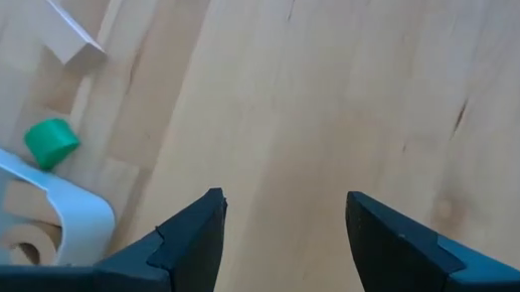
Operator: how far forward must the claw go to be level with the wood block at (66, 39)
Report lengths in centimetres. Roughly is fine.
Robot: 20 cm
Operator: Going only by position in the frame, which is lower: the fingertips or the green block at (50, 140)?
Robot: The fingertips
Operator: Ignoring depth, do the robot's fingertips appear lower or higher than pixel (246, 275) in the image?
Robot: Higher
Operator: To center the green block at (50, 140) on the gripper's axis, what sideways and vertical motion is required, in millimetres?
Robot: Left 189 mm; down 32 mm
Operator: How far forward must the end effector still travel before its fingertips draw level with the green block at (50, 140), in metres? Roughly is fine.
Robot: 0.17 m
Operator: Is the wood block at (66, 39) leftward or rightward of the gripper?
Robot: Left
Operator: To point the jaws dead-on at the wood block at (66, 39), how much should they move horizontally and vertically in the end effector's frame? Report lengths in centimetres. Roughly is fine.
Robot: Left 17 cm; up 5 cm
